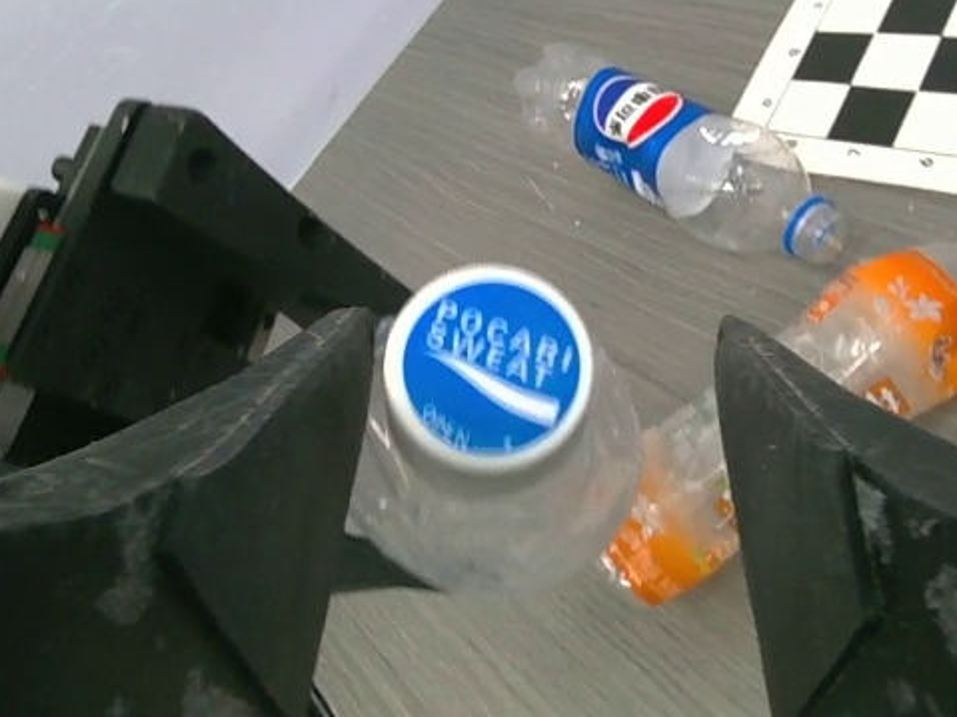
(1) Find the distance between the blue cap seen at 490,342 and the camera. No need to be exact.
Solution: Approx. 117 millimetres.
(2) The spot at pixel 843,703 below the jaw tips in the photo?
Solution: Yes.
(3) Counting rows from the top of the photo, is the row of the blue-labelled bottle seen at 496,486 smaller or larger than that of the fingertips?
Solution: Larger.
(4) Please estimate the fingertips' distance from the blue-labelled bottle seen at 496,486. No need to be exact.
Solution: Approx. 38 millimetres.
